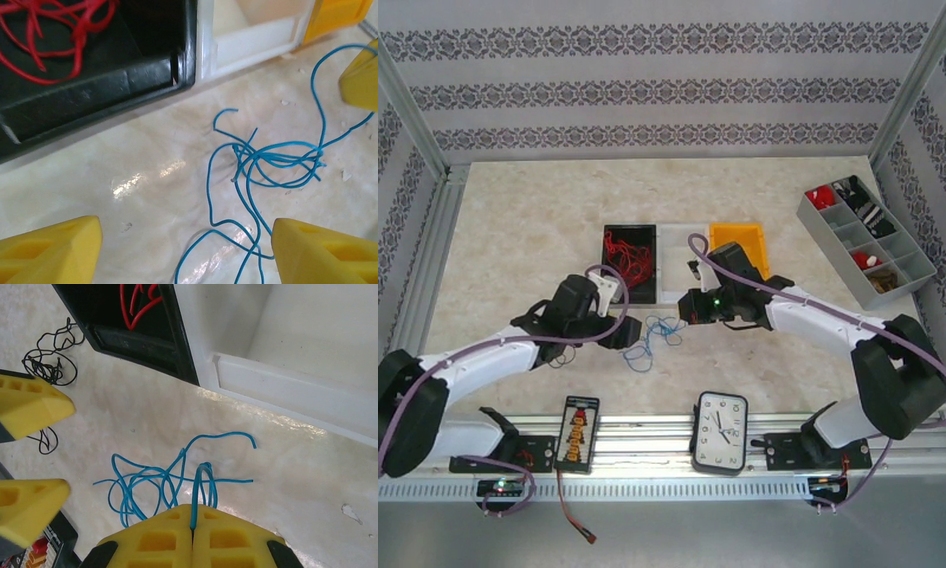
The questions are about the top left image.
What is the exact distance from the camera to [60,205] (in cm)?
13.5

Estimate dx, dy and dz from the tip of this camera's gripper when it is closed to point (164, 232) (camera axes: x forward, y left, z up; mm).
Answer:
(60, 14, -24)

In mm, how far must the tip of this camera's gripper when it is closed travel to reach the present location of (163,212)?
66

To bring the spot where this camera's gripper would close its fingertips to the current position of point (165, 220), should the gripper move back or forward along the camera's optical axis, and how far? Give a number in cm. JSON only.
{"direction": "forward", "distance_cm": 6.2}

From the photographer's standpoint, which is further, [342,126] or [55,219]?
[342,126]

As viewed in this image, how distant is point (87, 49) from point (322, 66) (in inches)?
9.70

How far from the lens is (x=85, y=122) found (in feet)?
0.399

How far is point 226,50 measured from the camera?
15.6 centimetres

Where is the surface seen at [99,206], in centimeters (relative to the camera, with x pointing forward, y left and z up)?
(14.3, 5.3, -3.9)

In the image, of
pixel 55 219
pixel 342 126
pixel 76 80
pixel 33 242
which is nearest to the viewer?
pixel 33 242

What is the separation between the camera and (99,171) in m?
0.148

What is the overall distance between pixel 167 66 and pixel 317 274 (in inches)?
4.68

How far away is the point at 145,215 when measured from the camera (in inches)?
5.98

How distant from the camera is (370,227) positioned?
0.226 meters

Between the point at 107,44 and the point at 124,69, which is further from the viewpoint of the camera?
the point at 107,44

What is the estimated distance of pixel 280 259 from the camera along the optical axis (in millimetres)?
87

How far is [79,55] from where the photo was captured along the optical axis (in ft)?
0.393

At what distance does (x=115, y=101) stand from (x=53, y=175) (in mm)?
59

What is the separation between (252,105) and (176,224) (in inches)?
4.77

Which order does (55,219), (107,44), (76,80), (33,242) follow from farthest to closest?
(107,44) → (55,219) → (76,80) → (33,242)

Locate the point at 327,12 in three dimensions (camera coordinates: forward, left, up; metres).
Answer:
(0.210, -0.130, 0.120)

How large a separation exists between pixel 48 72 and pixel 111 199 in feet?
0.299

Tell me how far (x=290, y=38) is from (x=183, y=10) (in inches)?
4.63

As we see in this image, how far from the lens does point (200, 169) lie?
174 millimetres

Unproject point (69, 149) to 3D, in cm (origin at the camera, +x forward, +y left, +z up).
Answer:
(14.4, 7.2, -0.4)

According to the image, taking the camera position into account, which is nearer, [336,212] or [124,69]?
[124,69]

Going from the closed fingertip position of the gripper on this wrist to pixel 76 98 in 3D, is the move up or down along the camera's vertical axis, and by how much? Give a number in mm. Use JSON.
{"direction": "up", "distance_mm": 57}
